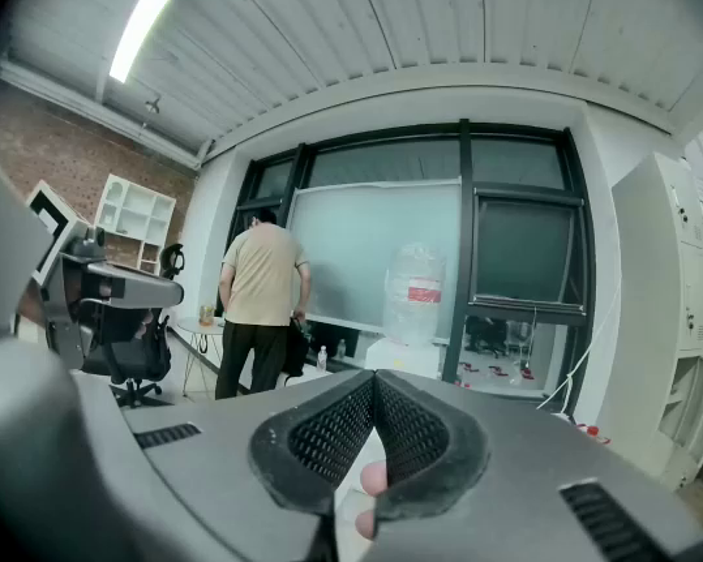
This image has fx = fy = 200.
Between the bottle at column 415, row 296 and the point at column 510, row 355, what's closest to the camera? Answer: bottle at column 415, row 296
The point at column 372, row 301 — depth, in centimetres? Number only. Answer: 153.3
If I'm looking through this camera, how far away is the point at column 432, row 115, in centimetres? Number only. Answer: 128.8
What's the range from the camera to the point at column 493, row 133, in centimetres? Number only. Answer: 117.5
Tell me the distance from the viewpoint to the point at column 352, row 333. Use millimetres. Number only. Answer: 1667
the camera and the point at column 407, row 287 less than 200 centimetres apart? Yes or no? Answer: yes
